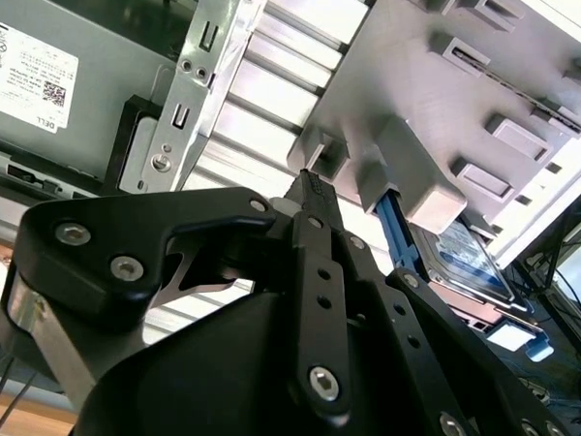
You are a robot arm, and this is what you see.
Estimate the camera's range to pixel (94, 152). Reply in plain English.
From the viewpoint of this photo, pixel (94, 152) is 19.8 cm away.
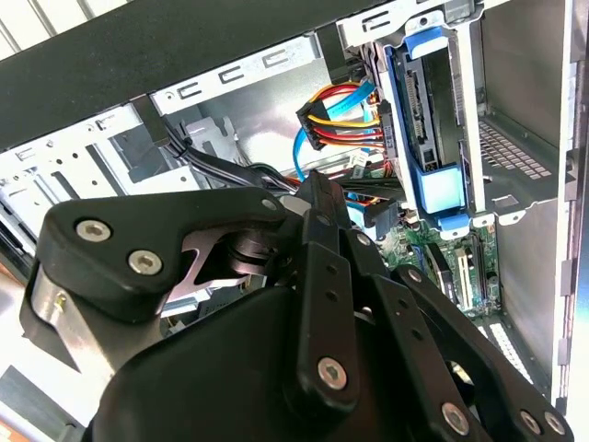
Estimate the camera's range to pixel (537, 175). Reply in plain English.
From the viewpoint of this photo, pixel (537, 175) is 23.3 cm away.
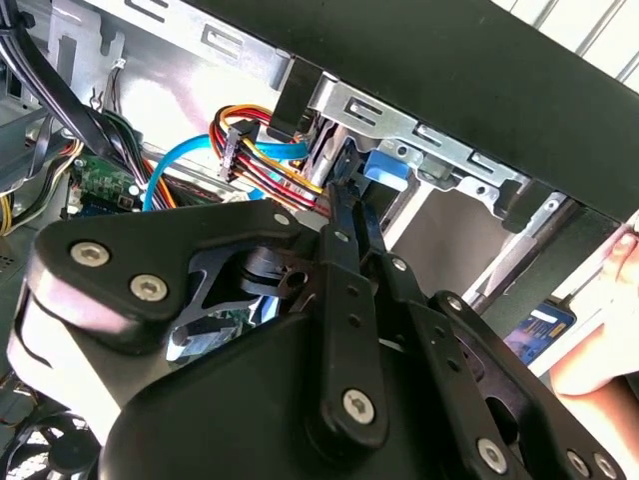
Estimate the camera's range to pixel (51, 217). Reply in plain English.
From the viewpoint of this photo, pixel (51, 217) is 33.1 cm away.
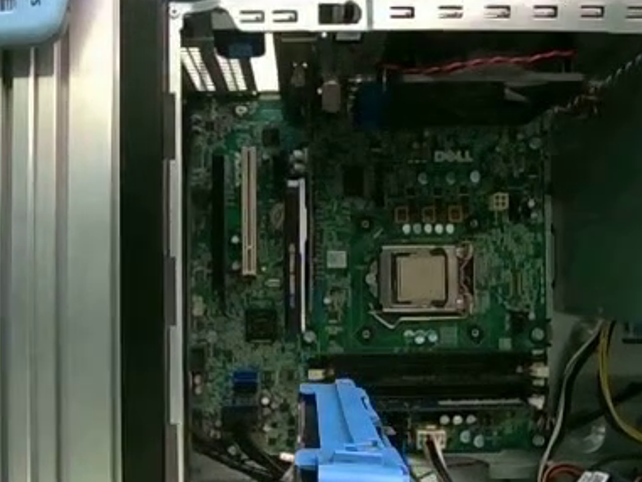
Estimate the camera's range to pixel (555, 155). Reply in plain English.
From the viewpoint of this photo, pixel (555, 155) is 46.9 cm away.
